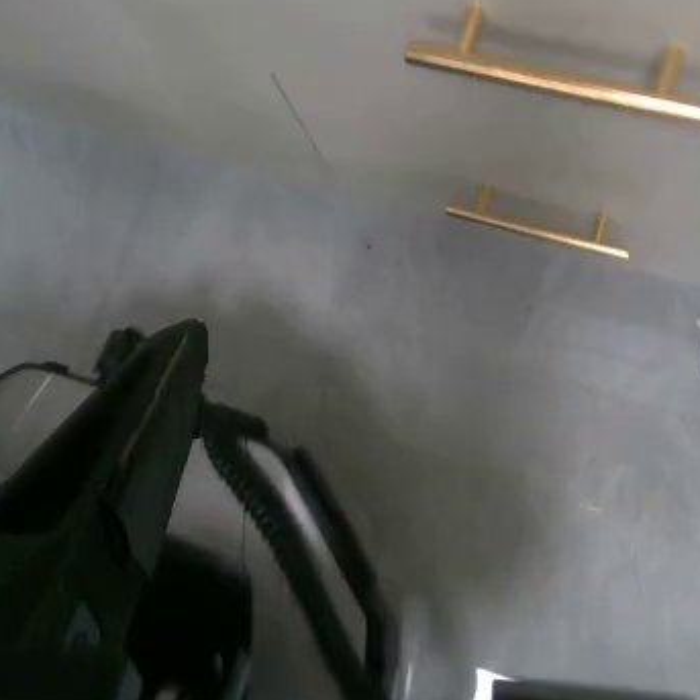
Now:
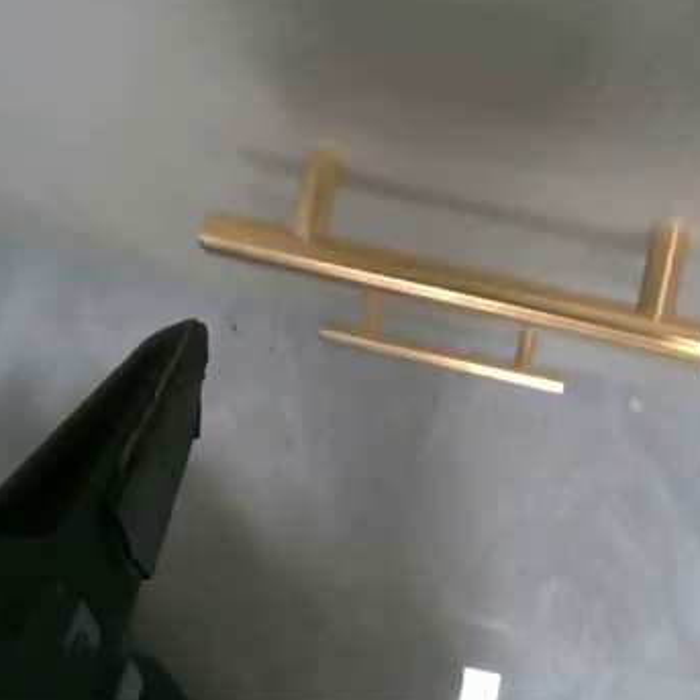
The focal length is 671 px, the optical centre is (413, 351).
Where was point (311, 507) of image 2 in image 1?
[421, 391]
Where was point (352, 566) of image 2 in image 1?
[451, 441]
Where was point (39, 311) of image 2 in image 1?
[221, 229]
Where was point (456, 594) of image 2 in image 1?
[536, 471]
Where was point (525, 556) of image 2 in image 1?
[597, 445]
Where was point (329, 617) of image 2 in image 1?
[430, 481]
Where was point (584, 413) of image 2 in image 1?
[656, 331]
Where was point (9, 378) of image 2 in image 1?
[195, 278]
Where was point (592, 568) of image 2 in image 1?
[656, 460]
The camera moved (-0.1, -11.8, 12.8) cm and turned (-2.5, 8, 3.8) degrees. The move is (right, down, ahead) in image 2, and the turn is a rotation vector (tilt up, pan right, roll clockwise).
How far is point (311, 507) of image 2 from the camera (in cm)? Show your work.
Same point in image 1: (421, 391)
Lens distortion: small
Corrected for the turn = (421, 391) rotated by (2.5, -8, -3.8) degrees = (329, 364)
Parallax in y = 364 - 507 = -143 px
Pixels from centre = 364 - 351 = 13 px
Depth = (focal length * move down - pixels from centre * move ahead) / parallax = (671 * (-11.8) - 13 * 12.8) / (-143) = (-7917.8 - 166.4) / (-143) = -8084.2 / (-143) = 56.5 cm
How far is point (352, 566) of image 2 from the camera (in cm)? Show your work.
Same point in image 1: (451, 441)
Lens distortion: small
Corrected for the turn = (451, 441) rotated by (2.5, -8, -3.8) degrees = (362, 412)
Parallax in y = 412 - 566 = -154 px
Pixels from centre = 412 - 351 = 61 px
Depth = (focal length * move down - pixels from centre * move ahead) / parallax = (671 * (-11.8) - 61 * 12.8) / (-154) = (-7917.8 - 780.8) / (-154) = -8698.6 / (-154) = 56.5 cm
